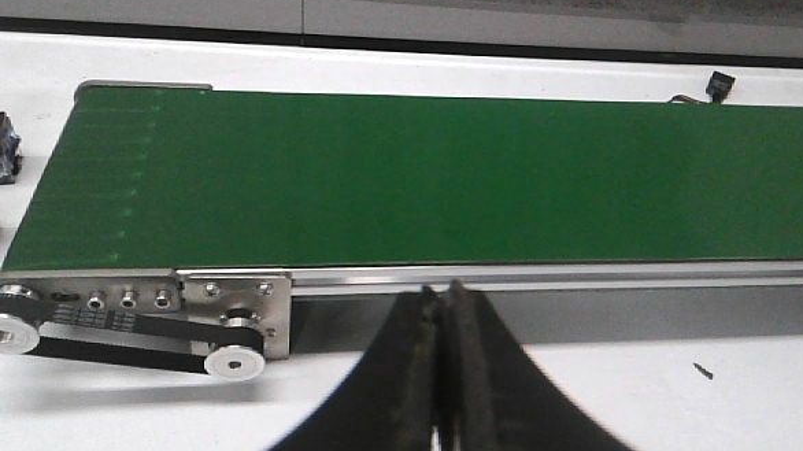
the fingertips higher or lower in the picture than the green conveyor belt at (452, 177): lower
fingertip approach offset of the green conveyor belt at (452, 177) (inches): 11
